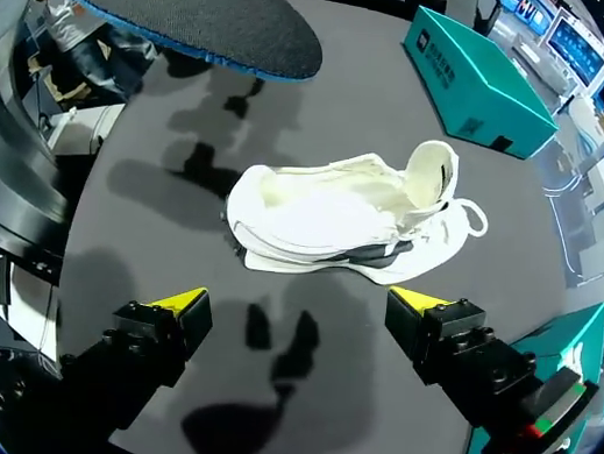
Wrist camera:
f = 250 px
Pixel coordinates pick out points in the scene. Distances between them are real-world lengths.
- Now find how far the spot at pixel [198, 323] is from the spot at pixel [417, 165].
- 7.5 inches
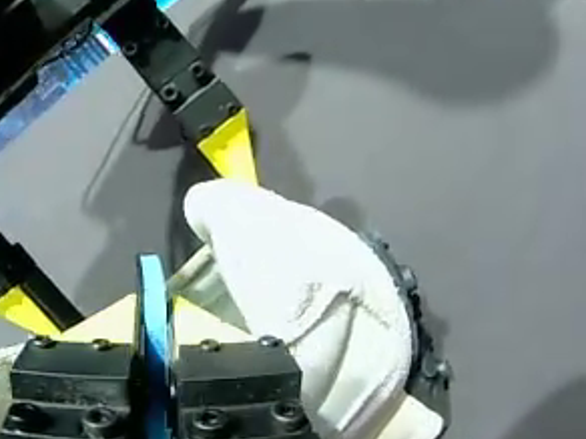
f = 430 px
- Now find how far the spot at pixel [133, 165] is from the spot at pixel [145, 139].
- 1.7 inches
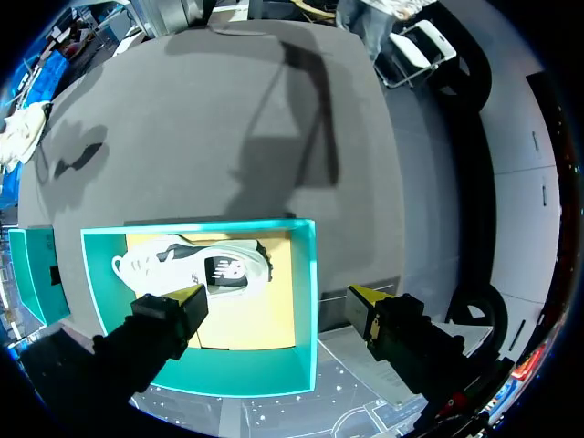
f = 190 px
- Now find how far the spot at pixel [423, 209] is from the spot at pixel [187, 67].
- 67.3 inches
